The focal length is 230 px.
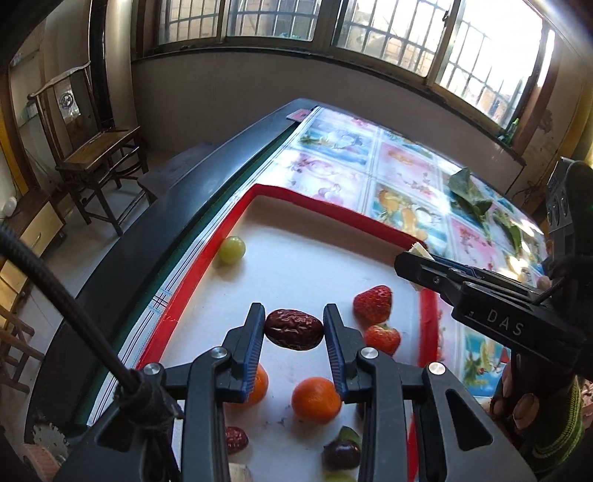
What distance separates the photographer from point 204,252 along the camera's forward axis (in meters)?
0.170

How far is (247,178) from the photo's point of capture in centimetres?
27.8

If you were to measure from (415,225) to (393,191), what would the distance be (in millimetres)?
69

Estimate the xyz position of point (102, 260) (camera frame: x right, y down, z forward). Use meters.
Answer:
(-0.193, 0.010, 0.170)

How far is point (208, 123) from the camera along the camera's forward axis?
1.259 m

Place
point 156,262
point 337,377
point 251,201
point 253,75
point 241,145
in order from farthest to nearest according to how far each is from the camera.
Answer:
point 253,75, point 241,145, point 251,201, point 156,262, point 337,377

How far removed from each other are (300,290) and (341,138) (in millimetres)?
322

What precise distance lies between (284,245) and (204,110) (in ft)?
4.716

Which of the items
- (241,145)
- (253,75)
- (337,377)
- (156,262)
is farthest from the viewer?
(253,75)

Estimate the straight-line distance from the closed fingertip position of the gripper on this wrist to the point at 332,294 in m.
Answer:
0.072

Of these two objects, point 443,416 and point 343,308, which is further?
point 343,308

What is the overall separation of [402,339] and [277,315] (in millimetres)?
132

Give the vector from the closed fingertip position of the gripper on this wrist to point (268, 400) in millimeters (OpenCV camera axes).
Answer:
(-18, 69, 2)

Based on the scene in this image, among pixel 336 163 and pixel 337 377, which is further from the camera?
pixel 336 163

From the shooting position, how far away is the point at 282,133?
1.191 feet

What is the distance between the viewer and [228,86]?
1.042m

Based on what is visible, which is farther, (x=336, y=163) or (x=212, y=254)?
(x=336, y=163)

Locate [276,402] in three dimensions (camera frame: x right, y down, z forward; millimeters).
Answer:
(-12, 105, 133)

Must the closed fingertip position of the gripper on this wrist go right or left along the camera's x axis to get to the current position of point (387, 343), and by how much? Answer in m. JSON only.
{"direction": "right", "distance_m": 0.068}

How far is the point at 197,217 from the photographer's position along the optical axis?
0.223 metres

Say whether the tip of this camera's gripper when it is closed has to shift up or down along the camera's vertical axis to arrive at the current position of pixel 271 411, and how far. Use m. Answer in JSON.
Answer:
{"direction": "down", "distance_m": 0.076}

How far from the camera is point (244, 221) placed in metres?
0.219

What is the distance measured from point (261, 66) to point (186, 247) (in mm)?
1220

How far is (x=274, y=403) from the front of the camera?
0.434 ft

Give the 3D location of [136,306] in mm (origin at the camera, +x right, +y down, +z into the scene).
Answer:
(-134, 48, 157)

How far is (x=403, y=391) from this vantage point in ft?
0.202

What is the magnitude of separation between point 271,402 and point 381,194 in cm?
28.8
